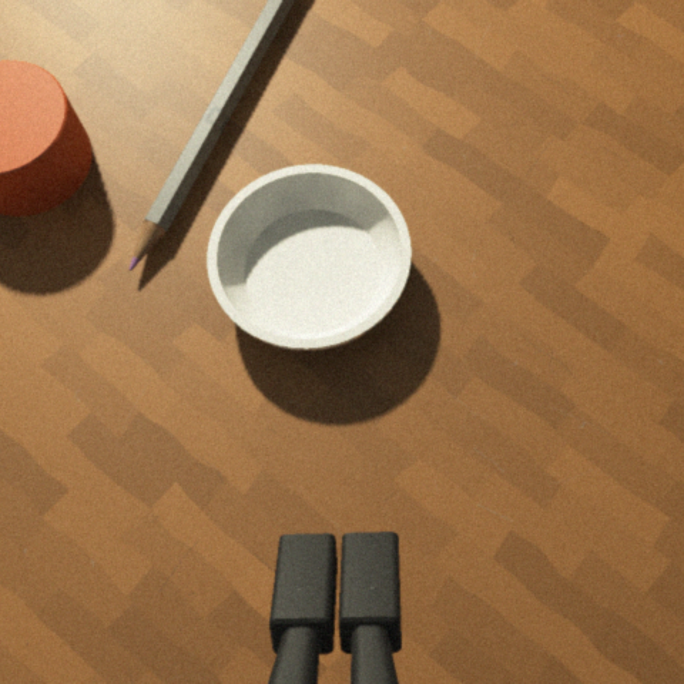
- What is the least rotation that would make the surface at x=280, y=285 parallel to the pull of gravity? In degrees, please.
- 90°
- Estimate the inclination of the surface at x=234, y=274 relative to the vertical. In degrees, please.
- 39°
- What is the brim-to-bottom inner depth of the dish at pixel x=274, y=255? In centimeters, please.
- 1.2 centimetres
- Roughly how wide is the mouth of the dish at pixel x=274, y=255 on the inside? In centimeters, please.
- 5.8 centimetres
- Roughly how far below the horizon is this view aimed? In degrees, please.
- 68°
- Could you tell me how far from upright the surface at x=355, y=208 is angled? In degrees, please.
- 40°
